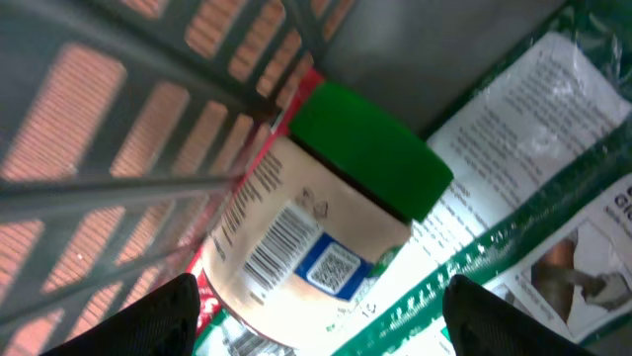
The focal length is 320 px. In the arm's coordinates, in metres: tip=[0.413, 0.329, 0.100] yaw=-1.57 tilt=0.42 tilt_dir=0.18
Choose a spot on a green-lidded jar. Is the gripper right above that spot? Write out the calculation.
Green-lidded jar: at (326, 198)
Spot straight below the gripper: (317, 283)
Error right in the image ≈ 0.003 m
Error up in the image ≈ 0.028 m
Image right, in the arm's axes = (cos(yaw), sin(yaw)) = (cos(-1.57), sin(-1.57)) = (0.001, -1.000)
Image up, in the arm's axes = (-sin(yaw), cos(yaw)) = (1.000, 0.001)
Move = error right * image right + error up * image up = 0.003 * (0.001, -1.000) + 0.028 * (1.000, 0.001) = (0.028, -0.003) m
Target = tip + move = (0.413, 0.329) + (0.028, -0.003) = (0.441, 0.326) m
Length of the move = sqrt(0.028^2 + (-0.003)^2) = 0.028 m
Lined up (within 0.02 m)? 0.028 >= 0.02, so no
